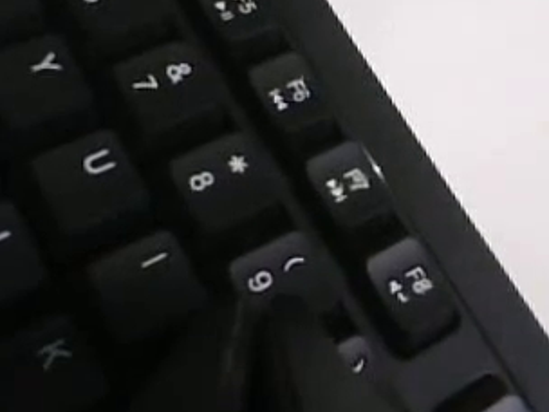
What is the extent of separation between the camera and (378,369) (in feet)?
0.463

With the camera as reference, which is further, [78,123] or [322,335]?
[78,123]

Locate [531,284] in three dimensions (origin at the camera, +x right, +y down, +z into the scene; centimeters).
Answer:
(5.2, 1.6, 18.3)

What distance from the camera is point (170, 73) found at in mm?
149

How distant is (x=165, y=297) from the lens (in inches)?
5.30

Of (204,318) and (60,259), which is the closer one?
(204,318)

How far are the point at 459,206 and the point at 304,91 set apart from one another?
0.111 feet

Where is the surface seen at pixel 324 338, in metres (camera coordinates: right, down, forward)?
(0.006, 0.015, 0.103)

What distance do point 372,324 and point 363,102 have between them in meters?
0.040

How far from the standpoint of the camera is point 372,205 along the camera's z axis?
0.150 meters

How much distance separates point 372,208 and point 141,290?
0.136 ft

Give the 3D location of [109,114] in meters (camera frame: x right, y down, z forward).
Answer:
(-0.027, -0.015, 0.145)

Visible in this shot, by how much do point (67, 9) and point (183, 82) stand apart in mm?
23

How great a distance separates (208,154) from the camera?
0.145 m

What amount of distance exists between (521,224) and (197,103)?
0.078 m

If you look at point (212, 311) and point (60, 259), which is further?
point (60, 259)

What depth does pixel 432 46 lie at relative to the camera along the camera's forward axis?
198 mm

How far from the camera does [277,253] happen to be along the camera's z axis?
142 millimetres

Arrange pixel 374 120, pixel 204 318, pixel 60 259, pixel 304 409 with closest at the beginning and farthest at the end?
1. pixel 304 409
2. pixel 204 318
3. pixel 60 259
4. pixel 374 120

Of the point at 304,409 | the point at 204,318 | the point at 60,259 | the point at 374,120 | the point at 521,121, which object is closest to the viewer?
the point at 304,409

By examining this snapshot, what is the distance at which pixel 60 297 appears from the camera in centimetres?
13.2

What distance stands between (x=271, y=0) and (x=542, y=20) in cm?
8.0

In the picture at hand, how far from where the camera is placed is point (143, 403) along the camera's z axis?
8.6 cm
